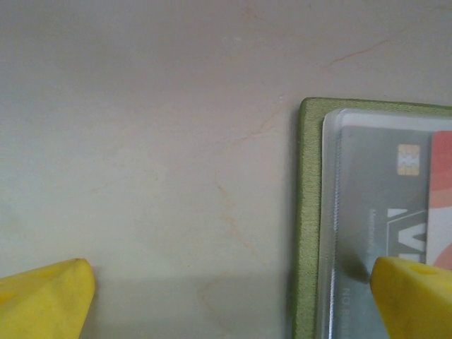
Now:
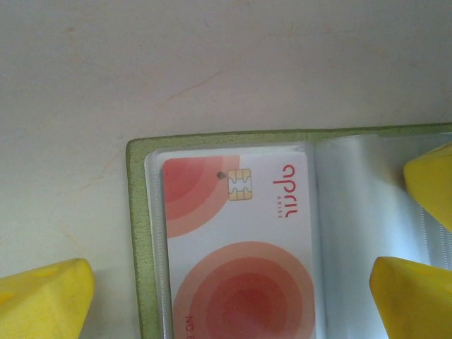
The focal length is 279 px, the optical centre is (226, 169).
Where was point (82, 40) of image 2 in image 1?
out of view
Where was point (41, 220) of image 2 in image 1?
[196, 168]
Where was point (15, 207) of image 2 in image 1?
[173, 152]
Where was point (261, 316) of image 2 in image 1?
hidden
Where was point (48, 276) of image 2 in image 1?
on the gripper
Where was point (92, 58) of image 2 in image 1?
[263, 13]
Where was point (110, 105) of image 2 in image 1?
[275, 62]
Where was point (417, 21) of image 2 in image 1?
out of view
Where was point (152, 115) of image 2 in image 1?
[315, 77]
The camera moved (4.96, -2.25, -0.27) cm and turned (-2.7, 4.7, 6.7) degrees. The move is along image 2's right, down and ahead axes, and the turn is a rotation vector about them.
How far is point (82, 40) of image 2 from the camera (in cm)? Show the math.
Match in image 1: out of view, so can't triangulate
Depth ≈ 10.5 cm
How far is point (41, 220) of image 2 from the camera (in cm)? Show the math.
Match in image 1: (196, 168)
Lens distortion: small
Without the rotation = (196, 168) rotated by (2.7, -4.7, -6.7) degrees = (172, 160)
Parallax in x = 172 - 41 = 131 px
Pixels from centre = 172 - 226 = -54 px
Depth = (focal length · move right - pixels from centre · move ahead) / parallax = (279 · 4.96 - (-54) · (-0.27)) / 131 = (1383.84 - 14.58) / 131 = 1369.26 / 131 = 10.5 cm
